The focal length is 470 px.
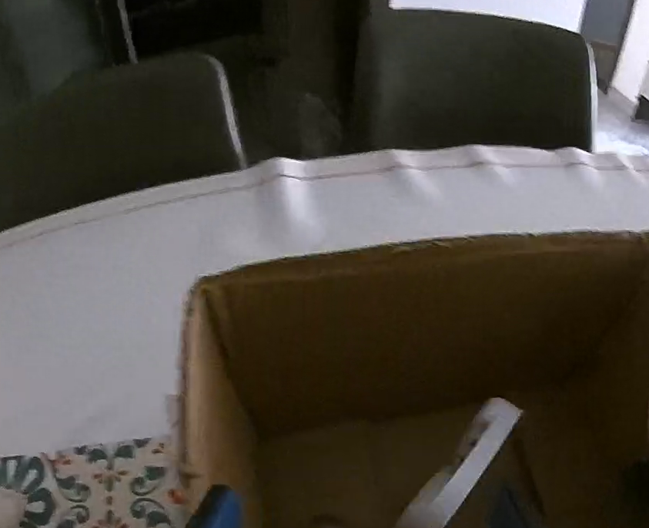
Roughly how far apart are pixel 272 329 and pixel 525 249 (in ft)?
0.371

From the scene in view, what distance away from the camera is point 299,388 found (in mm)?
237

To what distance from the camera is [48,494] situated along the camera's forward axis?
265 millimetres

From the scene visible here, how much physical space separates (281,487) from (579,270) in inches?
8.05

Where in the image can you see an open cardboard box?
[223,389]

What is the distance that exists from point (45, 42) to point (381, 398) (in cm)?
143.6

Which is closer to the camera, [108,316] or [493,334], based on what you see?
[493,334]

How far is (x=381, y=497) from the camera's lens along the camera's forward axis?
250 millimetres

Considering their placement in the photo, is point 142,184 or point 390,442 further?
point 142,184

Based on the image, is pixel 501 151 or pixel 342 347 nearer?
pixel 342 347

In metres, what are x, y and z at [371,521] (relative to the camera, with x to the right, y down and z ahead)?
(0.026, 0.146, 0.241)

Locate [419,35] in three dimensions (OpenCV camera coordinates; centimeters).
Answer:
(12.6, -33.7, 62.3)

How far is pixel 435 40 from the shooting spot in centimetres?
62.6

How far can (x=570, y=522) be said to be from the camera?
0.225 metres

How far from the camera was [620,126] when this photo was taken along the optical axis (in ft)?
7.324

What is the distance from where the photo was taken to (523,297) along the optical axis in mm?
210

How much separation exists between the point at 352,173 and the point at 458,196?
0.111 m

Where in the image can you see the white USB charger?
(458, 475)

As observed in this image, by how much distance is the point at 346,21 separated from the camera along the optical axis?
4.502 feet
